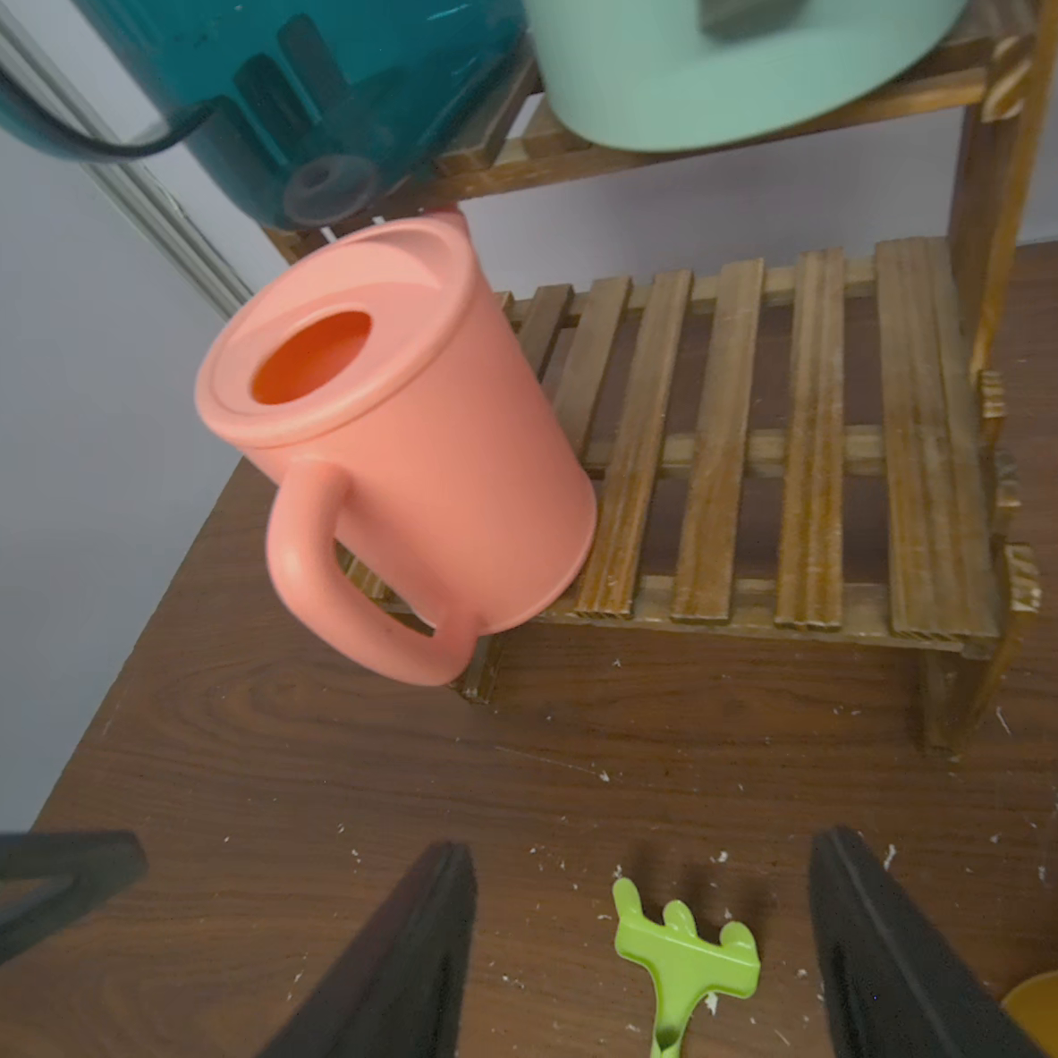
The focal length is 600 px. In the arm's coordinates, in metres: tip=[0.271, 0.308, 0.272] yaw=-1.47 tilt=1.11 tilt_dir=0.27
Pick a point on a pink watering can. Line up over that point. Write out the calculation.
Pink watering can: pixel (370, 389)
Going straight down, the gripper lands at: (793, 949)
Error right in the picture ≈ -0.066 m
Error up in the picture ≈ 0.109 m
Picture right, in the arm's axes = (cos(yaw), sin(yaw)) = (cos(-1.47), sin(-1.47)) = (0.101, -0.995)
Picture up, in the arm's axes = (-sin(yaw), cos(yaw)) = (0.995, 0.101)
Move = error right * picture right + error up * picture up = -0.066 * (0.101, -0.995) + 0.109 * (0.995, 0.101) = (0.102, 0.077) m
Target = tip + move = (0.271, 0.308) + (0.102, 0.077) = (0.373, 0.385) m
Distance to move = sqrt(0.102^2 + 0.077^2) = 0.128 m
Already lined up (within 0.02 m)? 0.128 >= 0.02, so no
